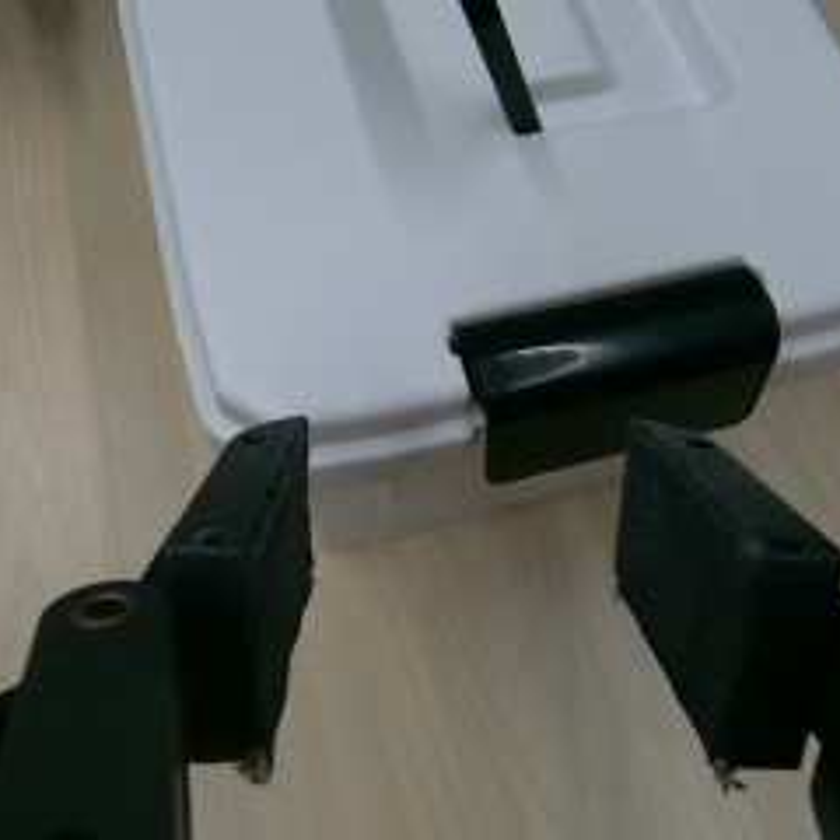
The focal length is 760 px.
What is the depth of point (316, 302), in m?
0.16
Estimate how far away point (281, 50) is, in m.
0.19
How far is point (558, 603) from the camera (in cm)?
28.5
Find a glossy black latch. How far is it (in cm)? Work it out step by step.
Pixel: (617, 365)
Edges: (477, 404), (779, 329)
Apparent size = sqrt((779 - 477)**2 + (404 - 329)**2) = 311 px
Physical size ~ 6.7 cm
Distance from the camera = focal length * physical size / apparent size = 760 * 6.7 / 311 = 16.4 cm
